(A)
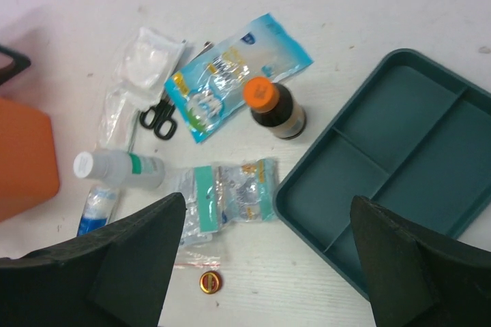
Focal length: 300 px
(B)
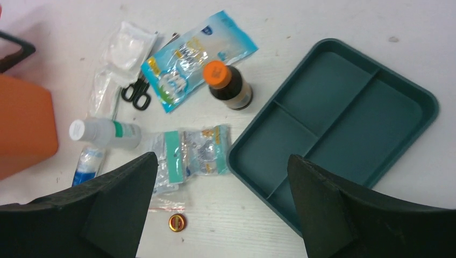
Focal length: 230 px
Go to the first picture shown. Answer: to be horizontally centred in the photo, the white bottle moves right.
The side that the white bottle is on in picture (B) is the left.
